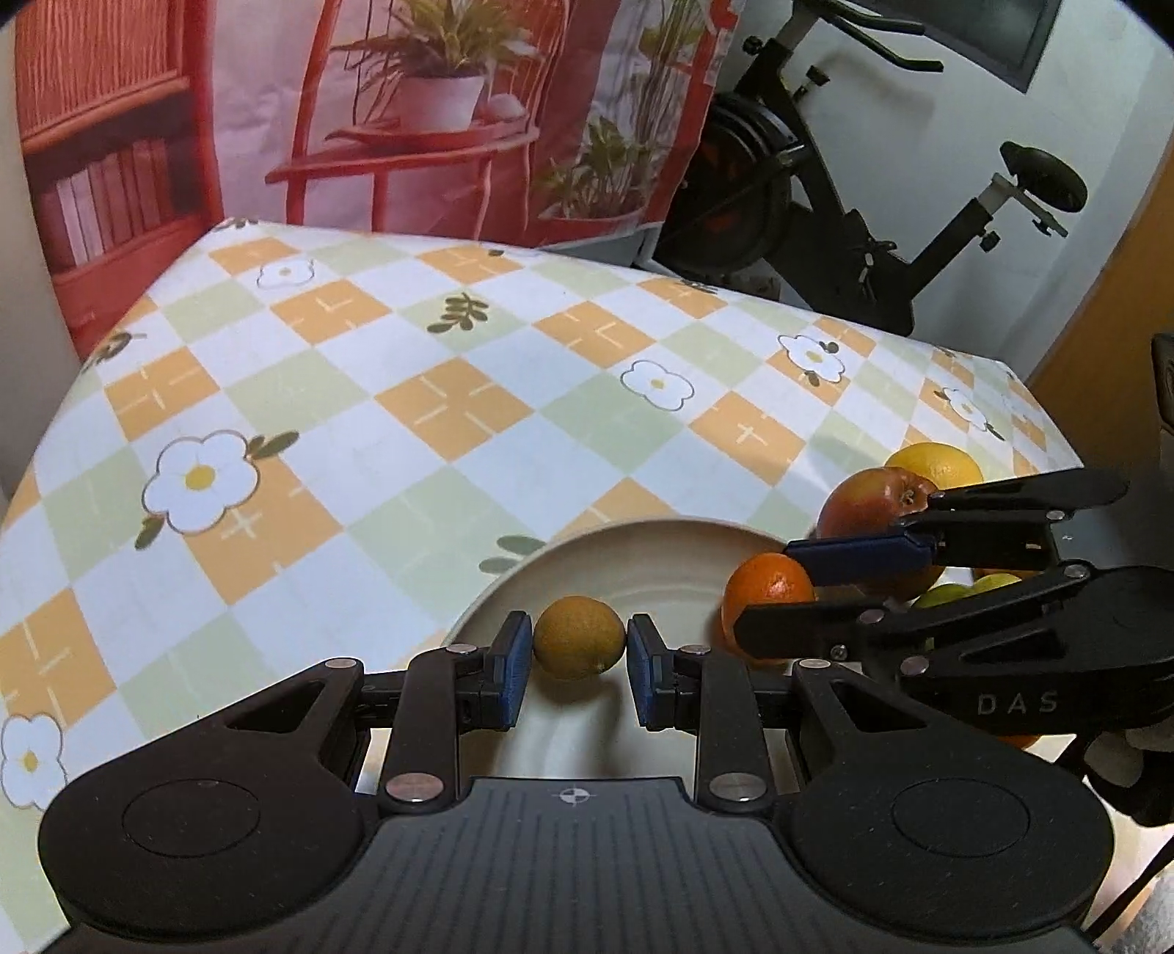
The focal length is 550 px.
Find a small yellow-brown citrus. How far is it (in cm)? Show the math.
Pixel: (580, 633)
Edges: (579, 594), (579, 680)
Size in pixels = 680 - 594 = 86 px
True size ~ 2.5 cm
Depth = focal length * true size / size in pixels = 550 * 2.5 / 86 = 16.0 cm
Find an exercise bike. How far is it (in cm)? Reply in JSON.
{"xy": [856, 271], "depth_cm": 105.4}
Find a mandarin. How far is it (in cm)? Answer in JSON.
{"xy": [764, 584], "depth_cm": 17.5}
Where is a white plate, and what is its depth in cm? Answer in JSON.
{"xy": [661, 544], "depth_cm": 20.1}
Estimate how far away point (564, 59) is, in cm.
66.4
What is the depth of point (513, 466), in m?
0.24
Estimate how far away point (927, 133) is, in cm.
94.7
